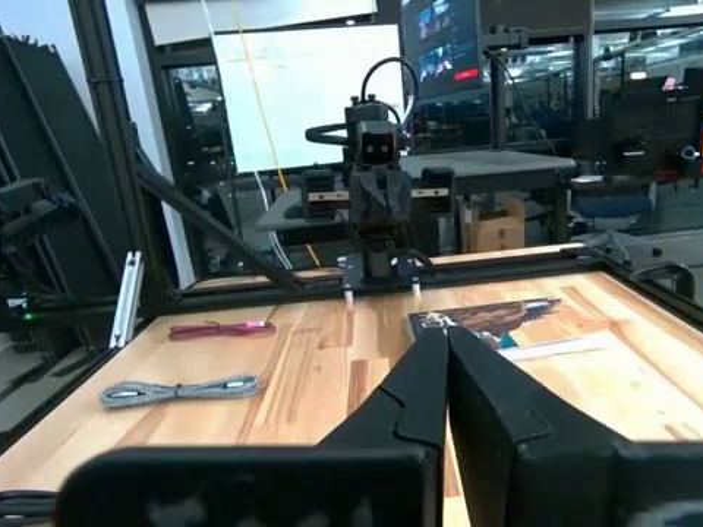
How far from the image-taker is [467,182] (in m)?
1.08

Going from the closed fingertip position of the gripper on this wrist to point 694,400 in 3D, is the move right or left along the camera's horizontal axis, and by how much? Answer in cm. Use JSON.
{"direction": "right", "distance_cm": 28.2}

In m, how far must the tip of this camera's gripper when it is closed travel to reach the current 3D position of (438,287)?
0.65

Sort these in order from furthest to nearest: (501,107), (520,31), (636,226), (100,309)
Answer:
(636,226)
(501,107)
(520,31)
(100,309)

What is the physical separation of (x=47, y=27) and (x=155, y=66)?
2.270ft

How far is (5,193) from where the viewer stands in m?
0.81

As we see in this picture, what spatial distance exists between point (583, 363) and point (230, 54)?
303.8cm

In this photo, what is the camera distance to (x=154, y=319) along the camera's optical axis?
769 millimetres

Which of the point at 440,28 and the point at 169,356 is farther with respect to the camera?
the point at 440,28

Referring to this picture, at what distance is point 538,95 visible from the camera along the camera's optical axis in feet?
11.18

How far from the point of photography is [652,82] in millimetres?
2072

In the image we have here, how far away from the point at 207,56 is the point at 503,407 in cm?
381.0

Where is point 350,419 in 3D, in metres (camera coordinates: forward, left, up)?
(0.065, 0.000, -0.021)

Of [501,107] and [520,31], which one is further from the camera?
[501,107]

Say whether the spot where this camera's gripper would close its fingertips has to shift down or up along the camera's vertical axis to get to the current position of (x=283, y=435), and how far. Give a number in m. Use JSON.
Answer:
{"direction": "down", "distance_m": 0.134}

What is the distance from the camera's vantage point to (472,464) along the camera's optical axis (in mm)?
79

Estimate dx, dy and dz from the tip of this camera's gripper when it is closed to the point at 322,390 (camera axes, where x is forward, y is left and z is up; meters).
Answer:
(0.389, 0.051, -0.112)

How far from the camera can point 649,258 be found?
3098mm

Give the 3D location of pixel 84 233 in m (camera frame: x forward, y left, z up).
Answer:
(2.807, 1.469, 0.167)

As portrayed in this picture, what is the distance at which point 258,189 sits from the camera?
3314 millimetres

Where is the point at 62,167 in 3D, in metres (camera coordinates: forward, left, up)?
(2.782, 1.570, 0.526)

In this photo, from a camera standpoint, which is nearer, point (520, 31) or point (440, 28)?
point (440, 28)

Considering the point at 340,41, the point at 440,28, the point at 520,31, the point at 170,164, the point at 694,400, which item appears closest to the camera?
the point at 694,400

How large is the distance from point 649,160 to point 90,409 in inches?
91.24

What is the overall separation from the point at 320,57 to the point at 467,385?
3198 mm

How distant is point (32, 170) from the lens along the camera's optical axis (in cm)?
263.2

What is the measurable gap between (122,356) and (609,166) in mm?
2207
